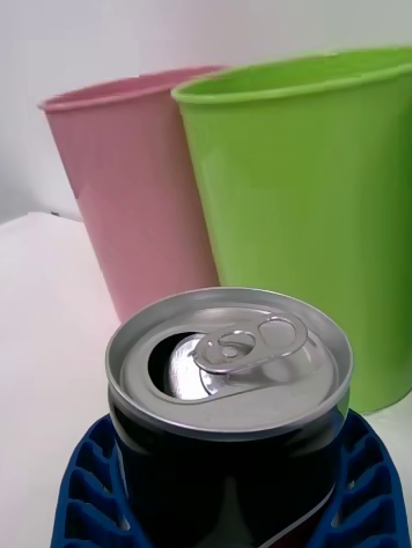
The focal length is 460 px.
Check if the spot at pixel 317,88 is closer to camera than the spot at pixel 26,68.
yes

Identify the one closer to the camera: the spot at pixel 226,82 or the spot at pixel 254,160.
the spot at pixel 254,160

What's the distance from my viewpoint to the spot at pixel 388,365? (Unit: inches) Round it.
12 inches

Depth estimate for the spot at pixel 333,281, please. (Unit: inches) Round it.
10 inches

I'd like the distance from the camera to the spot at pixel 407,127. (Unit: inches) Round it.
9 inches

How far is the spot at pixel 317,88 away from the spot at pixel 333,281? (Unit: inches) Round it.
4 inches

